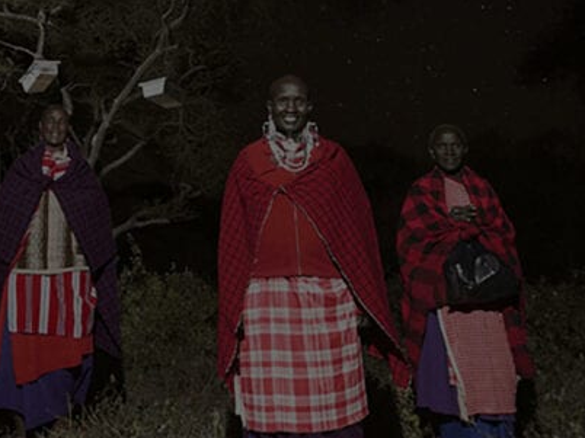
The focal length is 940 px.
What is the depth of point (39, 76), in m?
7.734
